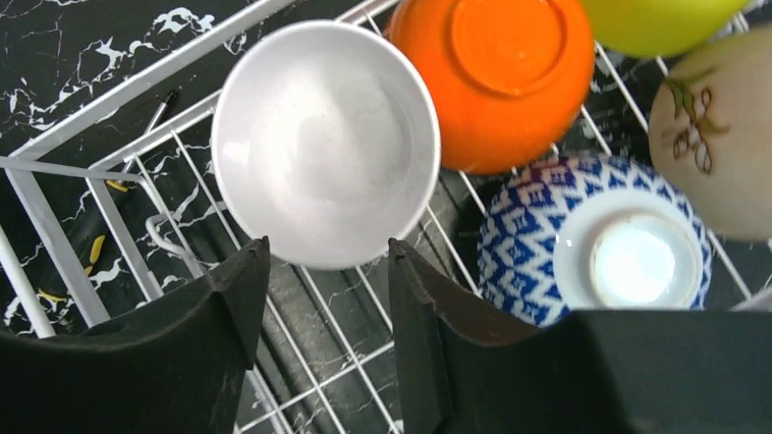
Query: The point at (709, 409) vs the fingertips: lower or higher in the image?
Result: In the image, the point at (709, 409) appears lower than the fingertips.
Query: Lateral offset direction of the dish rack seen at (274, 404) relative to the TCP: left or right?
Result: The dish rack? left.
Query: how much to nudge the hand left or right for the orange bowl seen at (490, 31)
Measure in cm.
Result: 7.2 cm to the right to line up with the orange bowl seen at (490, 31).
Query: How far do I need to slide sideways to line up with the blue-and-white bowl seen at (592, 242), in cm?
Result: About 11.5 cm to the right, I think.
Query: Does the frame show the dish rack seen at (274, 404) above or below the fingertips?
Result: In the frame, the dish rack seen at (274, 404) is below the fingertips.
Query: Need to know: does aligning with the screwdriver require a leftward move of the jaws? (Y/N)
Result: Y
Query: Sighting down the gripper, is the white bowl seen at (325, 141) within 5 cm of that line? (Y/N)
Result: Y
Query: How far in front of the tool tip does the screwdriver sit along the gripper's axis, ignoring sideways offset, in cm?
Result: The screwdriver is 8.3 cm ahead.
